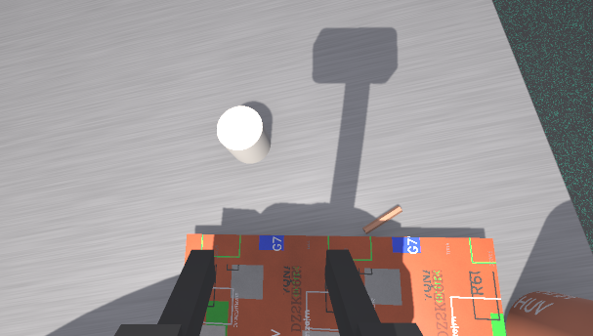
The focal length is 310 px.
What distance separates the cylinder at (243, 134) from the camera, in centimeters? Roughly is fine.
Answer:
about 22 cm
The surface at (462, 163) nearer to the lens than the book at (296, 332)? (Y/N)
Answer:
N
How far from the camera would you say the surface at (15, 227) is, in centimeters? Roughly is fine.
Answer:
about 26 cm
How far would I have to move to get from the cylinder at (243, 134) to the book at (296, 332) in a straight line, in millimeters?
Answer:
about 141 mm
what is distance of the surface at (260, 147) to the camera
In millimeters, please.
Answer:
about 232 mm
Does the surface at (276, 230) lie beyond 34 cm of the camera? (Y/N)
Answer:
N
